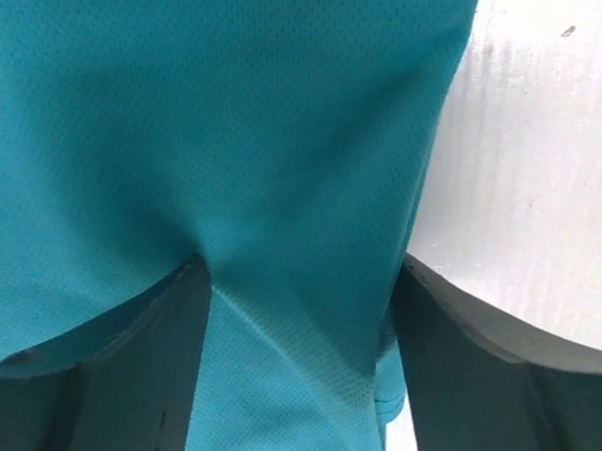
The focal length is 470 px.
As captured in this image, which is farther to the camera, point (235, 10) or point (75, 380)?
point (235, 10)

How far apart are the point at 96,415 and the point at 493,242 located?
0.12 meters

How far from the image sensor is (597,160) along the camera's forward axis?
0.14 metres

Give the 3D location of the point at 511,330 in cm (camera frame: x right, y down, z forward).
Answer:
(3.8, 1.9, 8.5)

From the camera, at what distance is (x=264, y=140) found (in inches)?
4.73

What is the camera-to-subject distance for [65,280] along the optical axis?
0.459 feet

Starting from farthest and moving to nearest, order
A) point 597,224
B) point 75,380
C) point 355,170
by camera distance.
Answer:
point 597,224 > point 355,170 > point 75,380

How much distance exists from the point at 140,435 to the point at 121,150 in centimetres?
6.9

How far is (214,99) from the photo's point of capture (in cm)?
11.6

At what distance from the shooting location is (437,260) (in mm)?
153

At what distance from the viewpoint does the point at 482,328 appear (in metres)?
0.09

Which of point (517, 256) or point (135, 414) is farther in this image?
point (517, 256)

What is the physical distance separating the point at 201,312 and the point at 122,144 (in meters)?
0.05

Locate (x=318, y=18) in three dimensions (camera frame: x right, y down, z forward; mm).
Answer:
(4, -48, 106)

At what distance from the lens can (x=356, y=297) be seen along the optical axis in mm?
133

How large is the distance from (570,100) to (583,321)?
80mm

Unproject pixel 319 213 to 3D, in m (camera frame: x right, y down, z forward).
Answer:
(0.005, -0.003, 0.126)

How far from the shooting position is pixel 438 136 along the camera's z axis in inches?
5.26

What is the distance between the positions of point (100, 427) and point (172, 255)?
0.07 meters

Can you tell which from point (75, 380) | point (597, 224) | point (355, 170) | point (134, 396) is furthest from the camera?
point (597, 224)

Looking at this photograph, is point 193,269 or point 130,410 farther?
point 193,269

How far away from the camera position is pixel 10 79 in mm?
111

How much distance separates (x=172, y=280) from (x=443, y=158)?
0.273ft
